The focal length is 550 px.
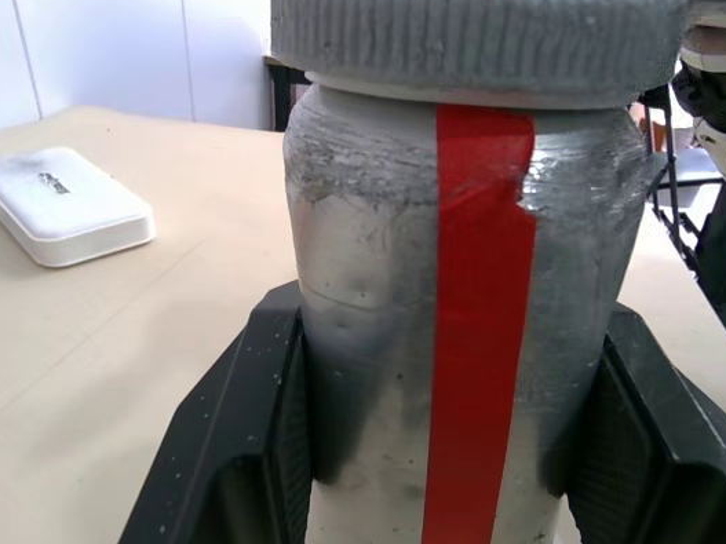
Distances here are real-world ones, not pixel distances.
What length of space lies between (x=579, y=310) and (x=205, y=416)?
0.044 meters

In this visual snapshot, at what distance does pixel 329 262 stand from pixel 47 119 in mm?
900

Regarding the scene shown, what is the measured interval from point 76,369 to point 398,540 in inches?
11.45

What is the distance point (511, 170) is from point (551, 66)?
11mm

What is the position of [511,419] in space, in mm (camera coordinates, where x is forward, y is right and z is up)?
(65, 18, -18)

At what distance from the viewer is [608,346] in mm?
69

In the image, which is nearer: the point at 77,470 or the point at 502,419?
the point at 502,419

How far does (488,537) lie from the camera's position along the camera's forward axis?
0.243ft

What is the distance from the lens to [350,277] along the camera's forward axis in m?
0.062

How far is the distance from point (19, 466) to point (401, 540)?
0.804 feet

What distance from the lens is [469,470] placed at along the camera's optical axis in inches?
2.67

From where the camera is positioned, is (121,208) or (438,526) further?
(121,208)

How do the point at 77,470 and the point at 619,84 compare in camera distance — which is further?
the point at 77,470

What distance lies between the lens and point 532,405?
64mm

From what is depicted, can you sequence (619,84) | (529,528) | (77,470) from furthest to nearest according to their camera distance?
(77,470), (529,528), (619,84)

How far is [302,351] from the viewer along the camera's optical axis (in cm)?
7.4

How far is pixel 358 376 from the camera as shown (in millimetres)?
67

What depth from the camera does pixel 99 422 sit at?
0.279 m

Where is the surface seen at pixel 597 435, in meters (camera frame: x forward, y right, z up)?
(0.069, 0.030, -0.021)

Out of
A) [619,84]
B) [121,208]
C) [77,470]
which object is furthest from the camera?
[121,208]

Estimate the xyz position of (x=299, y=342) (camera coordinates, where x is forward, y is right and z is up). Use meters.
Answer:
(0.074, -0.008, -0.009)

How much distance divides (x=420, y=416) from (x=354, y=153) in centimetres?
3.2

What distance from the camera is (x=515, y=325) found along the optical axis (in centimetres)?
5.9
